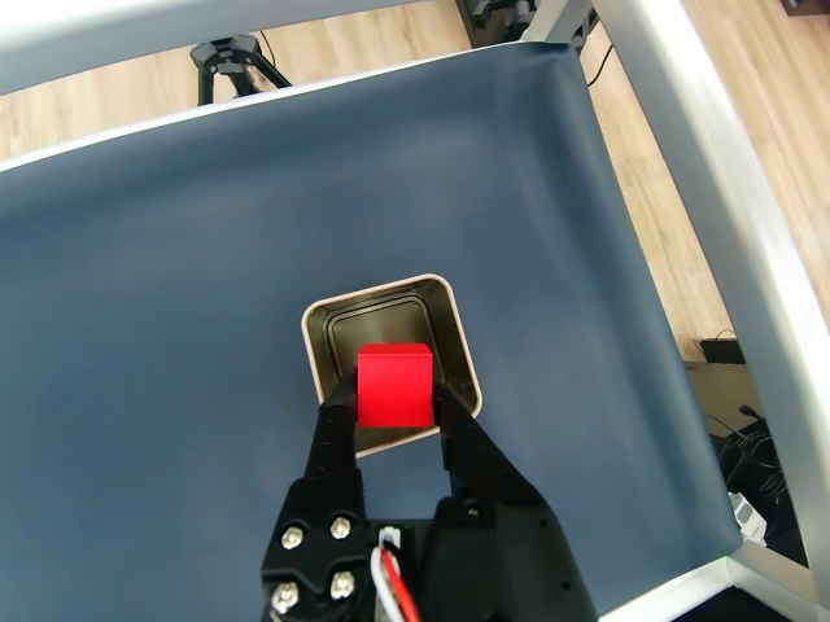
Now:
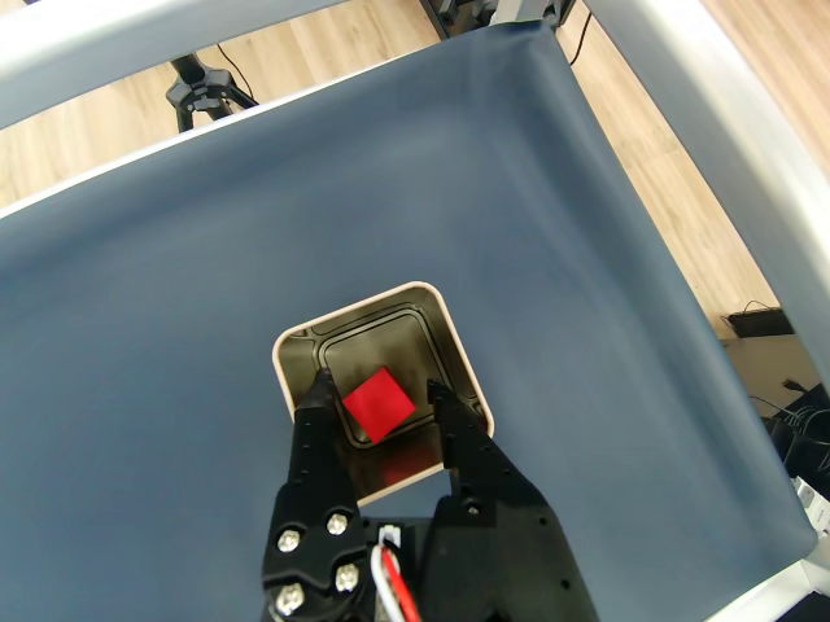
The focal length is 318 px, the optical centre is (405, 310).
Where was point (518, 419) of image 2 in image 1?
[497, 408]
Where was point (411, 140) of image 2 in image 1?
[434, 141]
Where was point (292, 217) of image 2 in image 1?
[314, 199]
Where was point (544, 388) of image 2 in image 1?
[524, 384]
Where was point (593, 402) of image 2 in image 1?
[565, 401]
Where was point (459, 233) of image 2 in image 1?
[467, 235]
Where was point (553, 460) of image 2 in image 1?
[523, 448]
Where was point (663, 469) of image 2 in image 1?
[617, 466]
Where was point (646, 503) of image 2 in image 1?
[598, 493]
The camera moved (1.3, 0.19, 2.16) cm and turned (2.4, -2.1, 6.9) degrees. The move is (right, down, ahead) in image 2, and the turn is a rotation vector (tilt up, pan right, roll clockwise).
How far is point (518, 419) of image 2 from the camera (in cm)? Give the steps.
Same point in image 1: (497, 408)
Lens distortion: small
With the camera's turn undone = (497, 408) rotated by (-2.4, 2.1, -6.9) degrees = (523, 411)
Disparity in y = 411 - 419 = -8 px, too small to triangulate
Depth: about 23.6 cm
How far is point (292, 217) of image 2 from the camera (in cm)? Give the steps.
Same point in image 1: (314, 199)
Lens distortion: small
With the camera's turn undone = (314, 199) rotated by (-2.4, 2.1, -6.9) degrees = (316, 225)
Disparity in x = 316 - 292 = 24 px
Pixels from centre = 316 - 405 = -89 px
Depth = (focal length * move right - pixels from centre * move ahead) / disparity = (318 * 1.3 - (-89) * 2.16) / 24 = (413.4 - (-192.24)) / 24 = 605.64 / 24 = 25.2 cm
